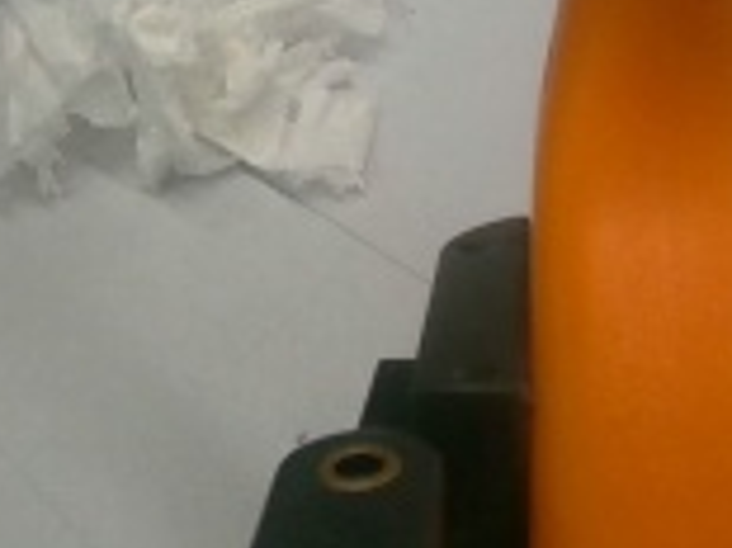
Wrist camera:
**Question:** Distance from camera to the surface at (280, 11): does it exceed 41 centimetres?
**Answer:** no

**Question:** Estimate the camera's range to the orange brush handle located at (682, 389). Measure in centimetres. A rough figure will do. Don't use digits.
**Answer:** seven centimetres

**Question:** Order the surface at (219, 531) and the surface at (285, 281) by distance to the camera: which is closest?
**Answer:** the surface at (219, 531)

**Question:** The surface at (635, 257) closer than 3 centimetres to the lens?
**Answer:** no

